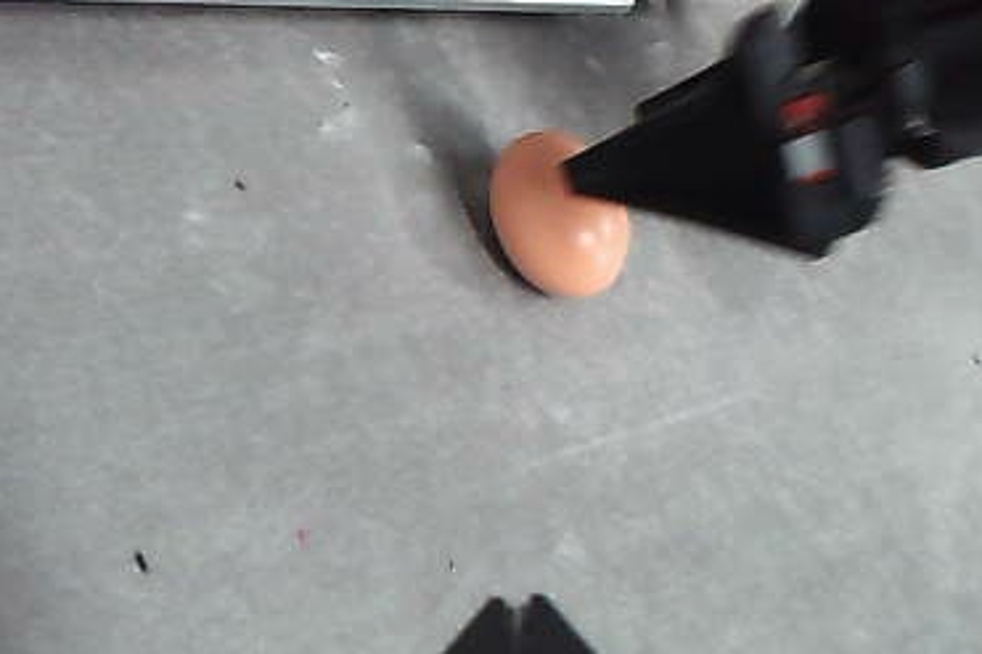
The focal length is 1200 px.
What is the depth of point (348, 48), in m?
0.415
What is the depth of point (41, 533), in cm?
28.5
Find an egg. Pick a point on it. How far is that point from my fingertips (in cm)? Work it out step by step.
Where the fingertips would meet: at (529, 629), depth ≈ 12.3 cm
Egg: at (562, 239), depth ≈ 39.4 cm
Ahead = object depth − fingertip depth = 39.4 − 12.3 = 27.1 cm
Right of the fingertips ≈ 1.3 cm
Down from the fingertips ≈ -6.3 cm
Distance = √(ahead² + right² + down²) = √(27.1² + 1.3² + (-6.3)²) = 27.9 cm
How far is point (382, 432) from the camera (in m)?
0.351
